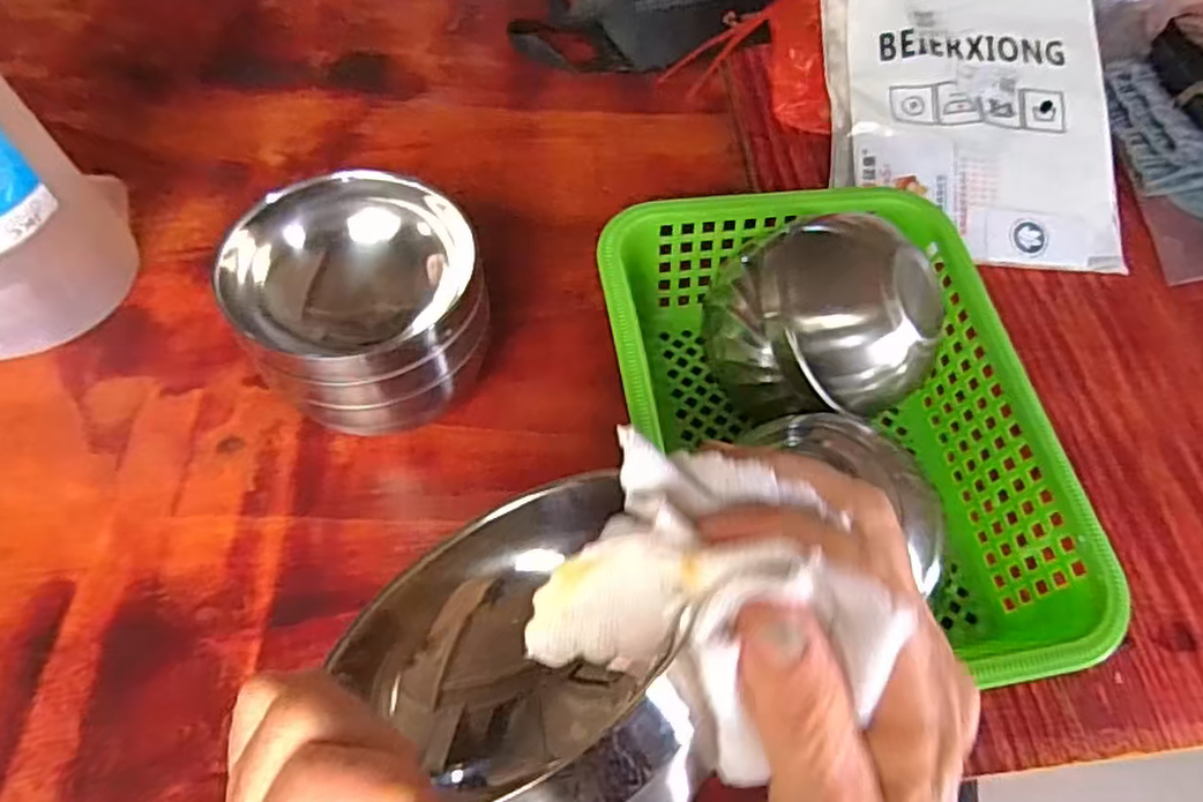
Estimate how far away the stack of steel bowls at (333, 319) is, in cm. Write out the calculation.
Opposite edges: (217, 301), (489, 301)
Real size: about 15.0 cm
Size in the image = 489 - 217 = 272 px
Focal length: about 790 px
Distance = focal length * real size / size in the image = 790 * 15.0 / 272 = 43.6 cm
